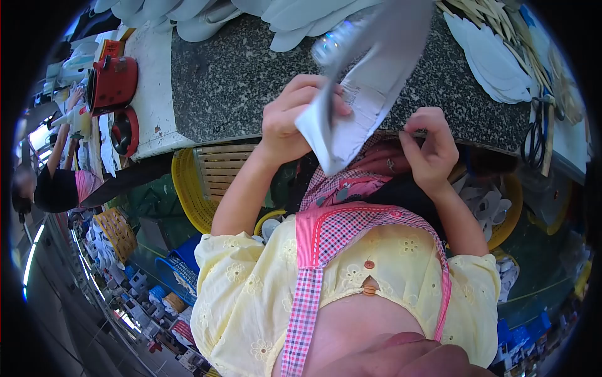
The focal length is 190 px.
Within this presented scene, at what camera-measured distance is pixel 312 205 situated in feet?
1.32

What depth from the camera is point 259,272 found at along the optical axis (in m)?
0.21

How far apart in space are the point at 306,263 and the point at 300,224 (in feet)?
0.20

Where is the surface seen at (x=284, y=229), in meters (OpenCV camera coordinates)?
(-0.030, 0.037, 0.274)

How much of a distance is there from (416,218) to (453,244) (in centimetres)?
14.1

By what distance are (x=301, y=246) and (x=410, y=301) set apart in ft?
0.47

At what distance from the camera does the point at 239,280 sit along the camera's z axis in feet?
0.67

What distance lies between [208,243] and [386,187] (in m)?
0.35

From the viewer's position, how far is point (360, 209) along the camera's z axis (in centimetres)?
27.3

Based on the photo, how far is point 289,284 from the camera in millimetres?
202

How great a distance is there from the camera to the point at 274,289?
192 millimetres

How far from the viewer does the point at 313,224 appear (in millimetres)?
247

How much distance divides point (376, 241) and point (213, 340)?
23.3cm

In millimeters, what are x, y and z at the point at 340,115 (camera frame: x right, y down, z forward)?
(35, -85, 172)

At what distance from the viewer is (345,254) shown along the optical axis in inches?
9.15

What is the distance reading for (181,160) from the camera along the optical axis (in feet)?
3.24

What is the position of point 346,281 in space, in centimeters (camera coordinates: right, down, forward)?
(4.8, 8.9, 20.3)
